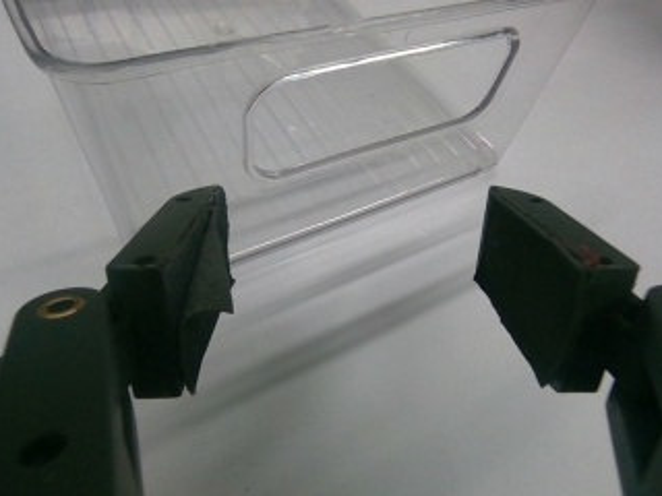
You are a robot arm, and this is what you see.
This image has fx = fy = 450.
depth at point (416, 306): 153 mm
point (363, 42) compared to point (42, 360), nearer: Point (42, 360)
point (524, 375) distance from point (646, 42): 264 mm
